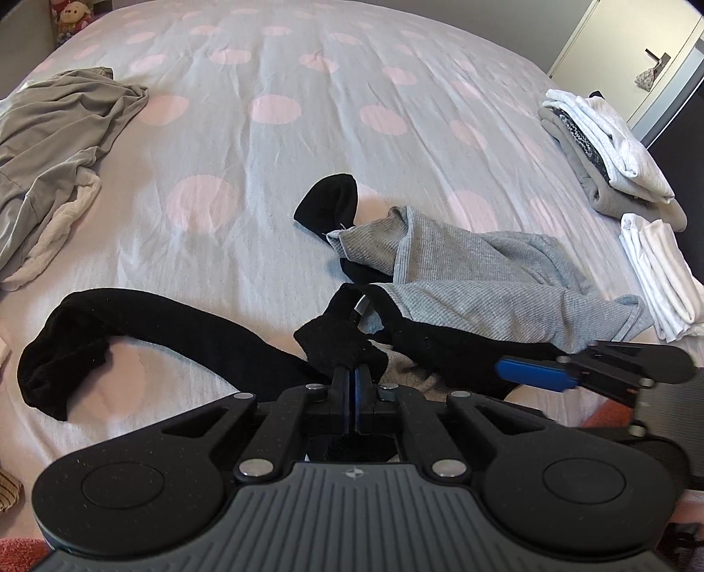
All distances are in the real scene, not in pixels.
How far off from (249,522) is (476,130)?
0.567 meters

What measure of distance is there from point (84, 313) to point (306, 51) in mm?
545

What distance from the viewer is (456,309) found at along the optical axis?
0.765 ft

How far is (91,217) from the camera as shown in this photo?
0.239 m

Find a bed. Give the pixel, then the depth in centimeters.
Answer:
[273,145], 33.1 centimeters

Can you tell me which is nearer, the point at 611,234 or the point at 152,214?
the point at 152,214

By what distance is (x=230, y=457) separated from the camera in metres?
0.069

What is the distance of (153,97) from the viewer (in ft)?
1.082

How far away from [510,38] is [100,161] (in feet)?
7.965

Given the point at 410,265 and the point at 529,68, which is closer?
the point at 410,265

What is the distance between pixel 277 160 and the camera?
320 millimetres

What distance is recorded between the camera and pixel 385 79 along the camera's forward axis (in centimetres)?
47.6

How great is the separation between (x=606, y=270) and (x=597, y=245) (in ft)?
0.157

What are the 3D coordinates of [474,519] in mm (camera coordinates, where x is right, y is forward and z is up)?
(21, 43, -39)

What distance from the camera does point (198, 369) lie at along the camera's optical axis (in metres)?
0.212

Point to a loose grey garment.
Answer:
[57, 145]

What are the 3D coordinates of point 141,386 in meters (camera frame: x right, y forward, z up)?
(-0.153, 0.194, -0.068)

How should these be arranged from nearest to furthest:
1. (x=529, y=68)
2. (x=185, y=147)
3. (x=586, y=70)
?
(x=185, y=147)
(x=529, y=68)
(x=586, y=70)

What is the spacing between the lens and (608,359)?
163mm
